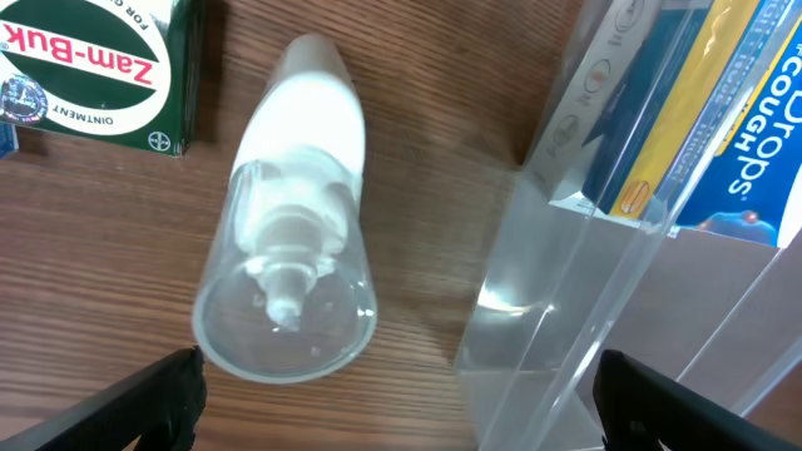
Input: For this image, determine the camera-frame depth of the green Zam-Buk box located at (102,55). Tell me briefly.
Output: Close to 13.8 centimetres.
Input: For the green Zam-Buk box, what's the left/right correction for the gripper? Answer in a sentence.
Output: That's 10.2 centimetres to the left.
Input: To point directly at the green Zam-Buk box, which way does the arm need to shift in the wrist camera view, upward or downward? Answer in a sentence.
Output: Head up to aim at the green Zam-Buk box.
